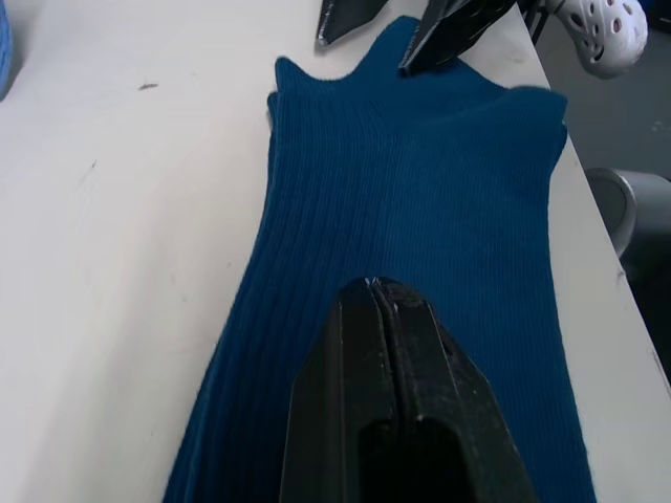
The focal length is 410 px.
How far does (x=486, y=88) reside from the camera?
160 mm

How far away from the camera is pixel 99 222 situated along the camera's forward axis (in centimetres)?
11.6

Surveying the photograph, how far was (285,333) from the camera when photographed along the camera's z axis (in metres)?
0.089

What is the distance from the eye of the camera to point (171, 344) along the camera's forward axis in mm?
95

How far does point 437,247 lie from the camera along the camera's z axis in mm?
113

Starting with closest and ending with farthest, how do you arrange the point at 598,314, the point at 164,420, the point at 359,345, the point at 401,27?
the point at 359,345, the point at 164,420, the point at 598,314, the point at 401,27

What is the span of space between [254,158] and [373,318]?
0.078m

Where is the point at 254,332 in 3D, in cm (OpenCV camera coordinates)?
(-1.7, 1.8, 9.0)

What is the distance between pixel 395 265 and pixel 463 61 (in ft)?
0.364

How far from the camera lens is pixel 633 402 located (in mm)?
93

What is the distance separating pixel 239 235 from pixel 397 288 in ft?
0.169

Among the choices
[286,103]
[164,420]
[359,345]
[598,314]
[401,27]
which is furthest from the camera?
[401,27]

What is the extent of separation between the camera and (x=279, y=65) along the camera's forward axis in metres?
0.160

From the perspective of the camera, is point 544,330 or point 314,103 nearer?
point 544,330

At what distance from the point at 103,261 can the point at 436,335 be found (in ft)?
0.291

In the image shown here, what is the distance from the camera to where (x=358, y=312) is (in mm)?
72

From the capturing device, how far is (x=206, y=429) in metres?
0.081

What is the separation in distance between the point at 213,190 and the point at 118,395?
0.060 meters

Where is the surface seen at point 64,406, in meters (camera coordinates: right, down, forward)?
(-0.057, 0.033, 0.087)

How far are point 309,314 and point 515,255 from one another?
62 millimetres

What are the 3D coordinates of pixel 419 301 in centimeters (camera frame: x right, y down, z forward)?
(1.5, 0.9, 7.5)

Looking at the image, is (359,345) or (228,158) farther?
(228,158)
